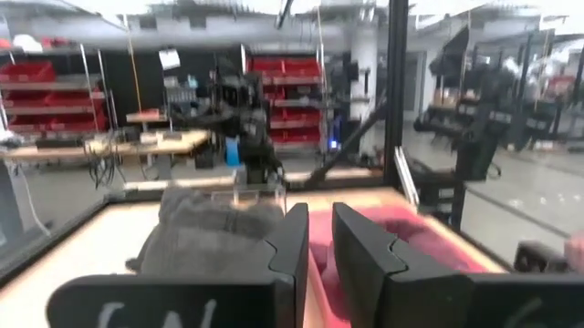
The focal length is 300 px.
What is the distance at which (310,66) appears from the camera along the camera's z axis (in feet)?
12.869

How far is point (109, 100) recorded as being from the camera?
406.4 centimetres

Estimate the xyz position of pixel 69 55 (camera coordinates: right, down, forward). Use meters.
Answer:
(-3.009, -1.500, 3.910)

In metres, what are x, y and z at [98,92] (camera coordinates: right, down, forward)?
(-2.691, -1.022, 4.007)

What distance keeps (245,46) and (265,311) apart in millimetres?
4489

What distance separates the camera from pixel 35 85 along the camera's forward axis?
151.20 inches

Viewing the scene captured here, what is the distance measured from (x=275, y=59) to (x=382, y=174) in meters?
3.424

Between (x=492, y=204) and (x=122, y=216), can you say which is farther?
(x=492, y=204)

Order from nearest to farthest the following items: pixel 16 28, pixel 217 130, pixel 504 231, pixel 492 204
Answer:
1. pixel 217 130
2. pixel 504 231
3. pixel 492 204
4. pixel 16 28

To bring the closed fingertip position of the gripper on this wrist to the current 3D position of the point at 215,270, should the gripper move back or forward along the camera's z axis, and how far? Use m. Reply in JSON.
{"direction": "forward", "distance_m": 0.174}

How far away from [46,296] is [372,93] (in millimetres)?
3933

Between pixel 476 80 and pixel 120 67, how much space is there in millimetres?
4523

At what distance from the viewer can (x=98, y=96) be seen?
157.73 inches

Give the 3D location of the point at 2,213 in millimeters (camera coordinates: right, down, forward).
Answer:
(-2216, 355, 2220)

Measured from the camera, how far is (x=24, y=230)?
2285 mm

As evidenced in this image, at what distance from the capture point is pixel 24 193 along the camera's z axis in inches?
93.90

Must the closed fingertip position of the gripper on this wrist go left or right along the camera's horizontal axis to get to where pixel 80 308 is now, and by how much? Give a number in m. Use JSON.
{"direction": "left", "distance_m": 0.035}

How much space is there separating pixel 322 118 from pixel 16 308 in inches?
146.57

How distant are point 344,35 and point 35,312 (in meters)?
4.177

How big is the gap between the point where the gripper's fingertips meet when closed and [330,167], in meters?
0.678

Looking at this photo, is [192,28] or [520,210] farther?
[192,28]

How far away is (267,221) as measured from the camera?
33.8cm

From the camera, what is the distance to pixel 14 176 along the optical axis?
226.5 centimetres

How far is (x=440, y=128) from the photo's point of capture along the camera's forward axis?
2.964ft

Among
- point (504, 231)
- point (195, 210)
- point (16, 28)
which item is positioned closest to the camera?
point (195, 210)

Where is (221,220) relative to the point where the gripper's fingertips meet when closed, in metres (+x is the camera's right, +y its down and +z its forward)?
(-0.092, 0.042, 0.222)

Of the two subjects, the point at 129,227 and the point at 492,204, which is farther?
the point at 492,204
